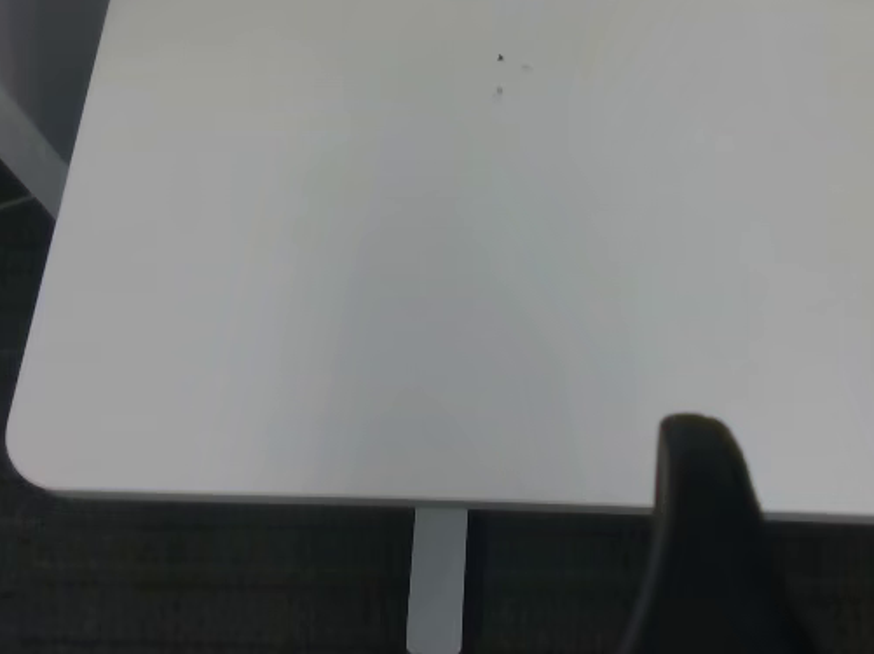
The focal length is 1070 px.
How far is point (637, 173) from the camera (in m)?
0.54
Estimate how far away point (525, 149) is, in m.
0.55
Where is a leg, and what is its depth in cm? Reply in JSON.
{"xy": [435, 606], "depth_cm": 130.0}
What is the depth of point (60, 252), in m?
0.54
